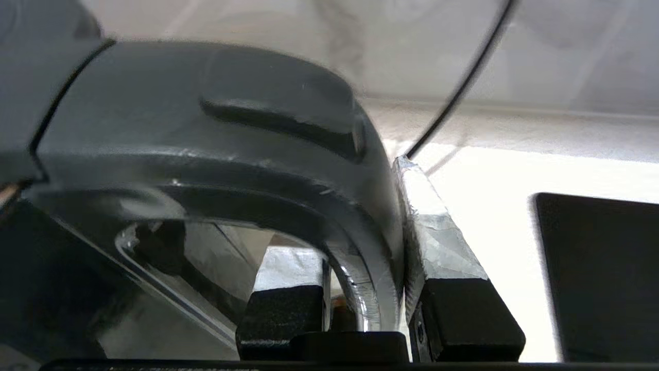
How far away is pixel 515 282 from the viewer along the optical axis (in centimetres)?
27.9

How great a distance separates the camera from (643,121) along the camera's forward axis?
0.322 metres

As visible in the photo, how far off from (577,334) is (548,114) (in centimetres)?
25.6

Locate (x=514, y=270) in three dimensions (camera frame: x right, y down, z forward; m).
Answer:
(0.159, 0.070, 0.285)

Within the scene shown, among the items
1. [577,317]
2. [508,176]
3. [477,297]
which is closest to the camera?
[477,297]

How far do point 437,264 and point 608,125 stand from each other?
37.8 centimetres

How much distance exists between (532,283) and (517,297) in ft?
0.066

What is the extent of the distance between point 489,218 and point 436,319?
0.909ft

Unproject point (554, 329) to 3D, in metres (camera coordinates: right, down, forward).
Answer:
(0.172, 0.107, 0.253)

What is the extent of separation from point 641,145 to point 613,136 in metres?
0.024

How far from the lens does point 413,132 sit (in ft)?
1.342

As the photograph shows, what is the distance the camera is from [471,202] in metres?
0.333

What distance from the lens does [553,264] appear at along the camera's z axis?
0.929ft

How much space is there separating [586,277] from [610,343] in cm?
5.1

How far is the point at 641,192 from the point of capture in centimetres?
32.2

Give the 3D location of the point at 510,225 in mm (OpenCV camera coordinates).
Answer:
(170, 34, 314)

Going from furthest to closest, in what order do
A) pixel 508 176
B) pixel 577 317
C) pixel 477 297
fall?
pixel 508 176 > pixel 577 317 > pixel 477 297

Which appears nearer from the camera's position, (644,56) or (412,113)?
(644,56)

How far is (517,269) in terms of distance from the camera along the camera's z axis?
28.6 centimetres

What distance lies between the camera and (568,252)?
0.288m

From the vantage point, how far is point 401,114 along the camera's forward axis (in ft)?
1.403

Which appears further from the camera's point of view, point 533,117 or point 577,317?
point 533,117

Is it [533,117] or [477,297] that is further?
[533,117]
